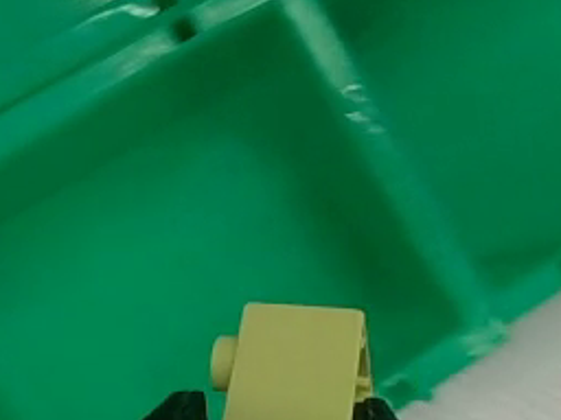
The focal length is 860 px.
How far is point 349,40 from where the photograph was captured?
32.8 cm

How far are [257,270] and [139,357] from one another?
52 millimetres

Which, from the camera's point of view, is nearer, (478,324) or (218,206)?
(478,324)

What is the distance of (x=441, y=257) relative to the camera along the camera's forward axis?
0.238 meters

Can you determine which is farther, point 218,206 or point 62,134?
point 218,206

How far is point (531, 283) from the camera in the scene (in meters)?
0.242

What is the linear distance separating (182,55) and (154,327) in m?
0.105

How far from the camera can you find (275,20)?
0.247m

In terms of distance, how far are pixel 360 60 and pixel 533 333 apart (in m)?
0.123

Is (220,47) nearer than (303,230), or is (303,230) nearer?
(220,47)

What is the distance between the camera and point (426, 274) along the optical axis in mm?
241

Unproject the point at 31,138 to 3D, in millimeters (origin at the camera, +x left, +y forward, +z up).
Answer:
(65, 229, 18)

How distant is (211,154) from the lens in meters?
0.310

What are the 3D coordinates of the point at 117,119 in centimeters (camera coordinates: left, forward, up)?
(4.8, 25.7, 2.6)

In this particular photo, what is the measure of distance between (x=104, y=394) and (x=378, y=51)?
0.161 m

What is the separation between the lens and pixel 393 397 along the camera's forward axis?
9.11 inches

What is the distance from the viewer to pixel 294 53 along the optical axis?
9.71 inches

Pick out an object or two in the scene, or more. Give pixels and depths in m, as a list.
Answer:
- green tray (47, 88): 0.230 m
- pale yellow-green lego (290, 405): 0.125 m
